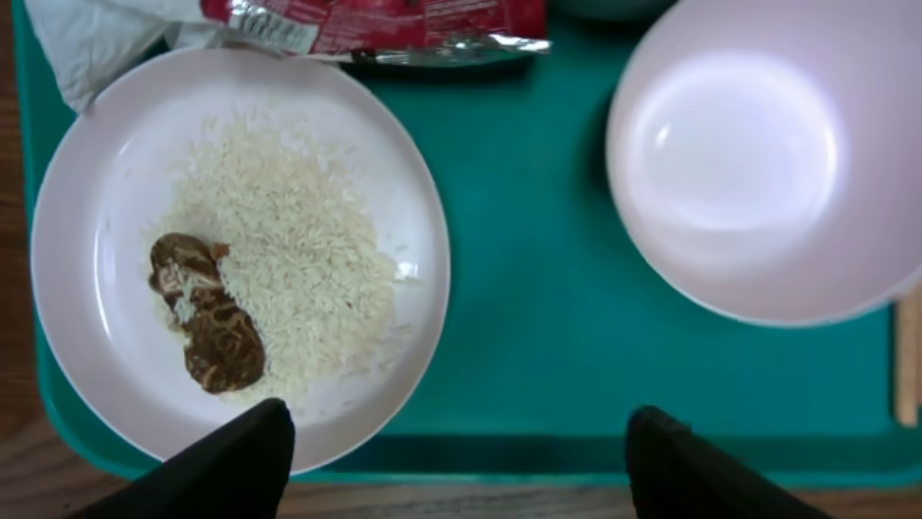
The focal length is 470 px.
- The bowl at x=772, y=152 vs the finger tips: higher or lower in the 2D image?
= higher
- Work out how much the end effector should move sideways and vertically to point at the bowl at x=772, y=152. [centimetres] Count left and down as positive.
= -12.9, -2.8
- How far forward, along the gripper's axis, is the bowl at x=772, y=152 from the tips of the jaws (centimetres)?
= 12.2
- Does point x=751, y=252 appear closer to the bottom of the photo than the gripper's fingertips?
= no
